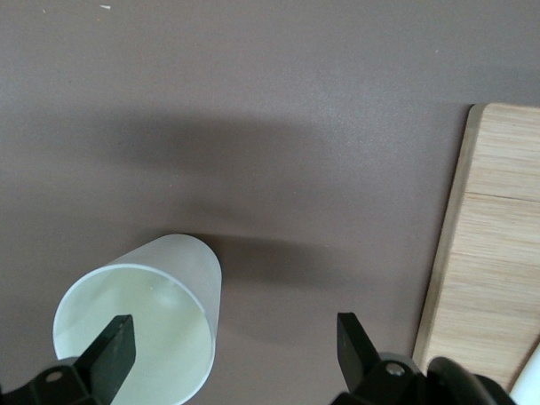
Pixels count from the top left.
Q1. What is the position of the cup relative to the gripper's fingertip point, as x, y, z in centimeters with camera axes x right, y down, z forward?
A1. -3.5, 2.8, 2.8

